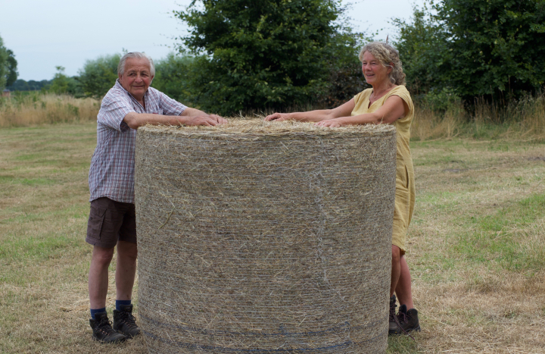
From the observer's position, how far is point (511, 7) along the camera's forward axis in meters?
12.6

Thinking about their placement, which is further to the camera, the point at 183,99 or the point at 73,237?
the point at 183,99

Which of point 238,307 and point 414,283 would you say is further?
point 414,283

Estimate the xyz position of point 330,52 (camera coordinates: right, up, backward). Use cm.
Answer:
(183, 393, -1694)

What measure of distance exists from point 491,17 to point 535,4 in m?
0.97

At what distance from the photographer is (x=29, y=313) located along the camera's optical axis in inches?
161

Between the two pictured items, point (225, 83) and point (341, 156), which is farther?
point (225, 83)

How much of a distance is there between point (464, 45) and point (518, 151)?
4.03 metres

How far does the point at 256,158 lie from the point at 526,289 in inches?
114

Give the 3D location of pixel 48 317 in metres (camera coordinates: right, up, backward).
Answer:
(-1.68, -1.06, -4.01)

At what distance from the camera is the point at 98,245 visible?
349cm

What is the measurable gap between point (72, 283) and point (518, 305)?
3697 mm

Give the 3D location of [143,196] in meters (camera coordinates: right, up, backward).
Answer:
(-0.70, -0.11, -2.89)

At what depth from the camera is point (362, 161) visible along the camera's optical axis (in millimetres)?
2686

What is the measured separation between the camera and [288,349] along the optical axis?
2666mm

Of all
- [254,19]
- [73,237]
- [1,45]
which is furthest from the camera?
[1,45]

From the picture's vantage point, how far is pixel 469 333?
3.66 meters

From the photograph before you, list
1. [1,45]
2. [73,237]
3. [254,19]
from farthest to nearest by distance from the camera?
[1,45], [254,19], [73,237]

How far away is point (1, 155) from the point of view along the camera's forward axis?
1338cm

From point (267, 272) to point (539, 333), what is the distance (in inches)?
84.2

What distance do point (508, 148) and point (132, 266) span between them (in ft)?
30.6

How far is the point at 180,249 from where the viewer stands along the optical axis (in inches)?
107

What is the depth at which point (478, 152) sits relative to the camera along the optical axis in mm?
10859
